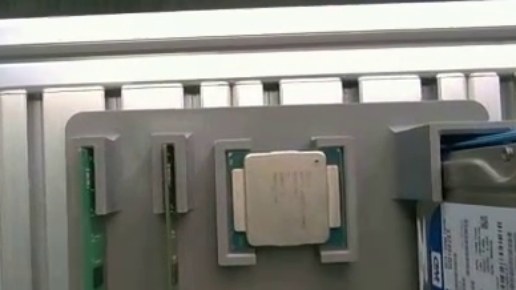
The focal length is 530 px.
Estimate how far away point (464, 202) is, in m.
0.202
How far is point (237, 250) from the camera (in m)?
0.244
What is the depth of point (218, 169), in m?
0.245
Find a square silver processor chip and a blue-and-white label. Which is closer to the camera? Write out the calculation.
Square silver processor chip: pixel (286, 189), depth ≈ 24.1 cm
Blue-and-white label: pixel (511, 272), depth ≈ 17.3 cm
Depths: 17.3 < 24.1
Closer to the camera: blue-and-white label
